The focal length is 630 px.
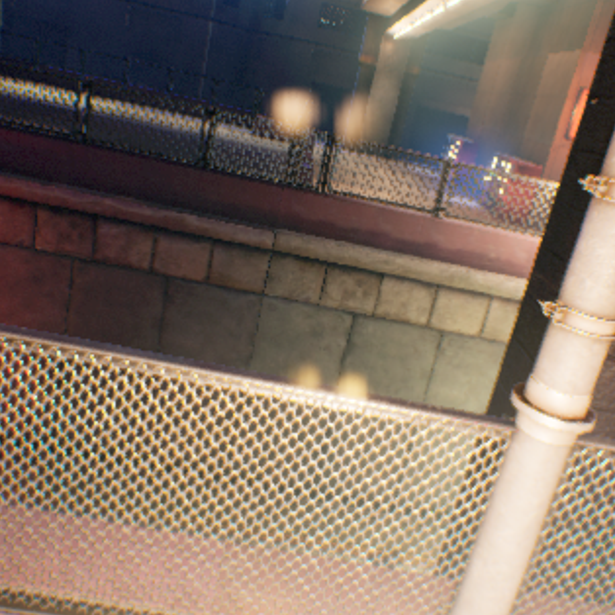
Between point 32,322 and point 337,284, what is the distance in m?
6.66

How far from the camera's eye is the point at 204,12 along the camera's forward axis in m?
41.3

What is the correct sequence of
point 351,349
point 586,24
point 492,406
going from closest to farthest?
1. point 492,406
2. point 351,349
3. point 586,24

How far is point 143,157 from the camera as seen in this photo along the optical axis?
41.7ft

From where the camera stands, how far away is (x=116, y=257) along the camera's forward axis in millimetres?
13226

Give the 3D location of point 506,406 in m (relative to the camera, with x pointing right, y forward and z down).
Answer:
(1.64, 5.15, 0.79)

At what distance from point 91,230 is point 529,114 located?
16.9m

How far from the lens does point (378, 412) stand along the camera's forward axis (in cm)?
228

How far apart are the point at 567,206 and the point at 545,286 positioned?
634 millimetres

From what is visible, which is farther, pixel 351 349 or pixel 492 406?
pixel 351 349

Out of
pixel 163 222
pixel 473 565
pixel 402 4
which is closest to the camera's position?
pixel 473 565

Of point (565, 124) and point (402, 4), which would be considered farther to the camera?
point (402, 4)

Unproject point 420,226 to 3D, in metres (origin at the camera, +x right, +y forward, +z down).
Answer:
(2.39, 13.09, -1.77)

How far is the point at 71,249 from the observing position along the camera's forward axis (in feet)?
43.2

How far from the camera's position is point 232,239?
12876 millimetres

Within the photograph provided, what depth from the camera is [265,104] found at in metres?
44.3

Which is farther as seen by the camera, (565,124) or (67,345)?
(565,124)

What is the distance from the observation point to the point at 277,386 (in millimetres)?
2192

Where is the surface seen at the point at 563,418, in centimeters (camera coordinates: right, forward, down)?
(86, 211, 36)

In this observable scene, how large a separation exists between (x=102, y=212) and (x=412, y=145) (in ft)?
125

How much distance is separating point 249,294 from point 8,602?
434 inches

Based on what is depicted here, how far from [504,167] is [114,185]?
14315mm

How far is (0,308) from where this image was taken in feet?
45.0
